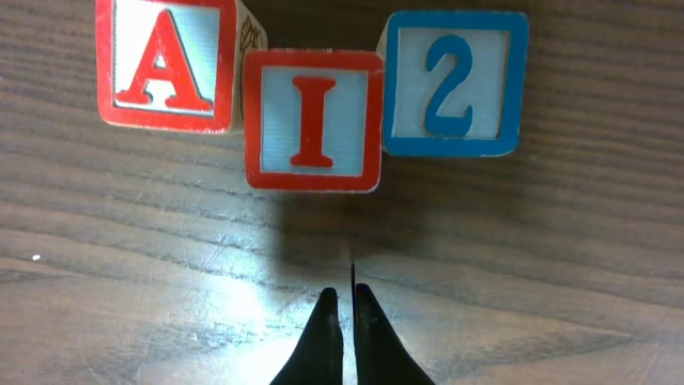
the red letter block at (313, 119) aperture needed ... 30 mm
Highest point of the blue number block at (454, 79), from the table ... 30 mm
